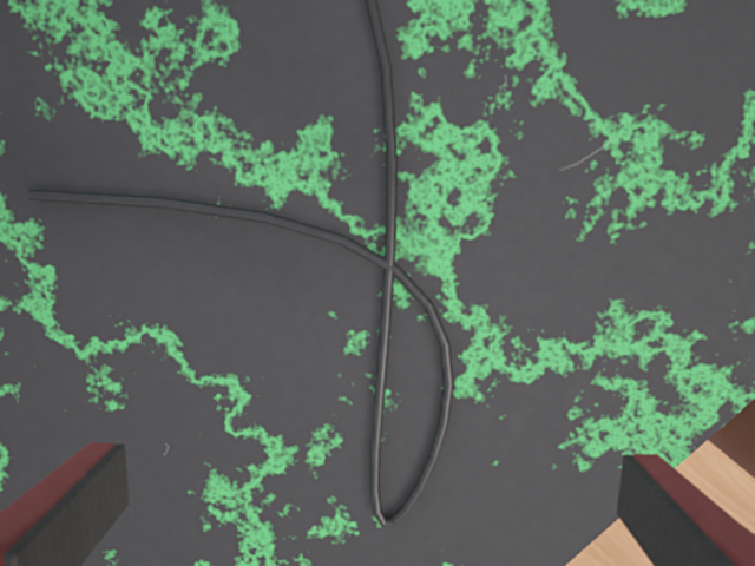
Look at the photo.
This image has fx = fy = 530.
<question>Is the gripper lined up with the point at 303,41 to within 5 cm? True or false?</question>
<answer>false</answer>
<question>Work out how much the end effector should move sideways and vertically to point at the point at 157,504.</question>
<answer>9.1 cm to the left and 7.0 cm down</answer>
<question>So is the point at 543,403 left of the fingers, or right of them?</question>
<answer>right</answer>
